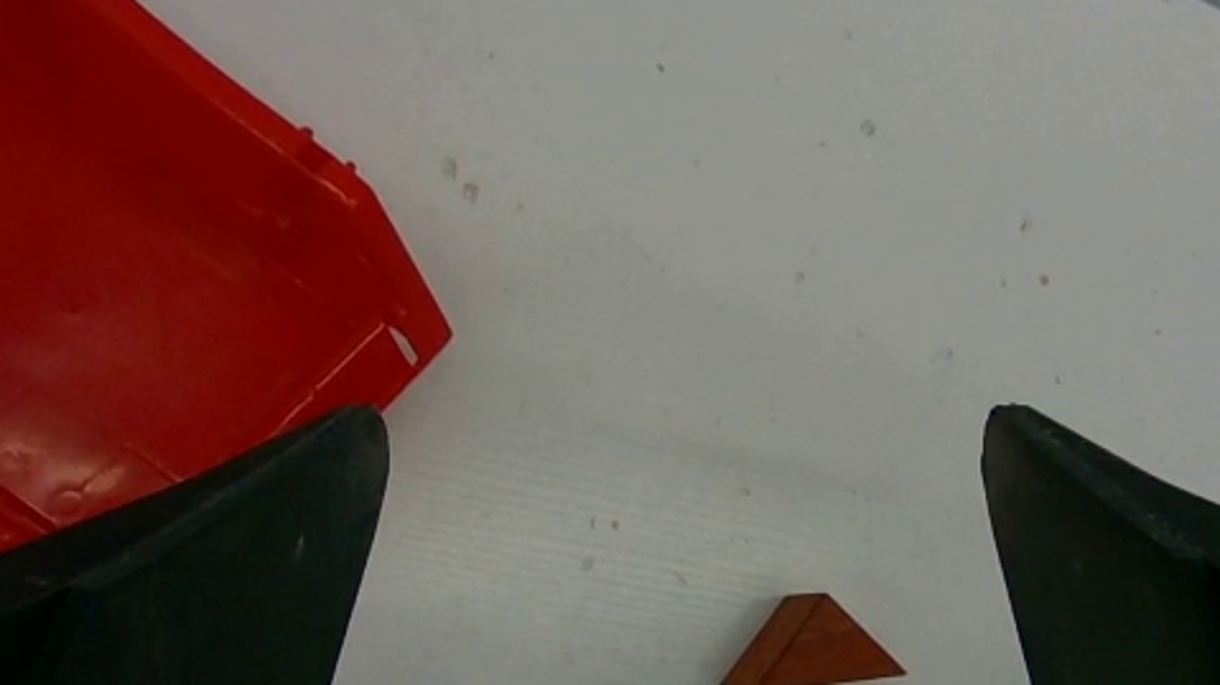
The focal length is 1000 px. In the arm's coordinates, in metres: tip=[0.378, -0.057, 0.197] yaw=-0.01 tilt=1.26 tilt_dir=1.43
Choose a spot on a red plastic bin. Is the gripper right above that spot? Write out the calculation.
Red plastic bin: at (148, 278)
Spot straight below the gripper: (456, 604)
Offset right in the picture ≈ -0.104 m
Offset up in the picture ≈ 0.092 m
Picture right, in the arm's axes = (cos(yaw), sin(yaw)) = (cos(-0.01), sin(-0.01)) = (1.000, -0.010)
Picture up, in the arm's axes = (-sin(yaw), cos(yaw)) = (0.010, 1.000)
Move = offset right · picture right + offset up · picture up = -0.104 · (1.000, -0.010) + 0.092 · (0.010, 1.000) = (-0.103, 0.093) m
Goal = tip + move = (0.378, -0.057) + (-0.103, 0.093) = (0.275, 0.036) m
Distance to move = √((-0.103)² + 0.093²) = 0.139 m
Lined up (within 0.02 m)? 0.139 ≥ 0.02, so no
